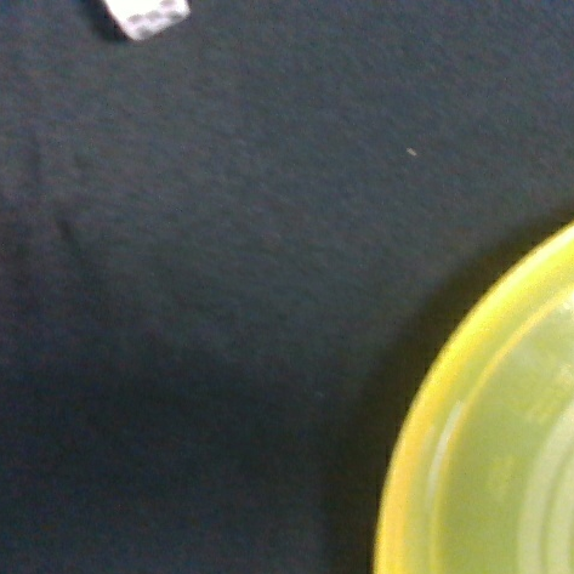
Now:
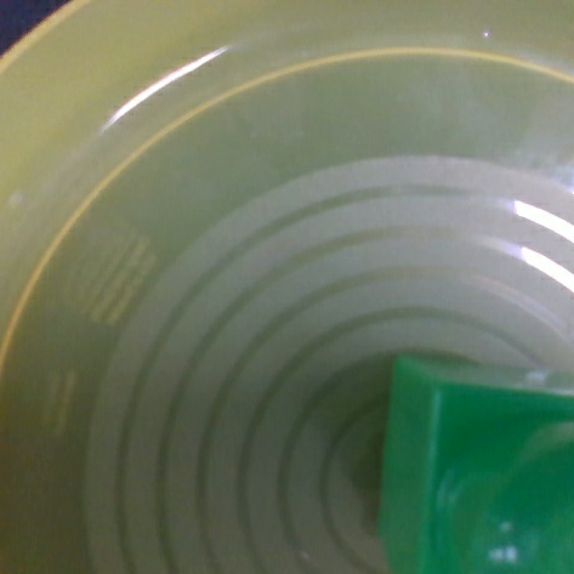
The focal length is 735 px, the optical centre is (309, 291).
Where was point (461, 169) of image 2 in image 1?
out of view
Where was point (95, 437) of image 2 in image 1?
[525, 504]
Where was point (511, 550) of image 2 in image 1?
out of view
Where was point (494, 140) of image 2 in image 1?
out of view
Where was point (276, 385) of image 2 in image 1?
out of view
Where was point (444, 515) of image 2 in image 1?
out of view
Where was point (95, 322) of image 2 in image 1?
[529, 421]
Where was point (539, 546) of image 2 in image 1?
out of view
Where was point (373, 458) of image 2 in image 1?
out of view
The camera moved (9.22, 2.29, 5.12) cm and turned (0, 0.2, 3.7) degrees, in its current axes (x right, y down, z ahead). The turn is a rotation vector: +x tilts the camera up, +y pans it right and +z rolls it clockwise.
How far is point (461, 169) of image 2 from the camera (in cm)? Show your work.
In image 1: out of view, so can't triangulate
Depth ≈ 12.8 cm
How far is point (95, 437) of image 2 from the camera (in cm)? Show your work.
In image 1: (525, 504)
Lens distortion: small
Corrected for the turn = (525, 504) rotated by (0, -0.2, -3.7) degrees = (535, 489)
Disparity in x = 535 - 95 = 440 px
Pixels from centre = 535 - 309 = 226 px
Depth = (focal length · move right - pixels from centre · move ahead) / disparity = (735 · 9.22 - 226 · 5.12) / 440 = (6776.7 - 1157.12) / 440 = 5619.58 / 440 = 12.8 cm
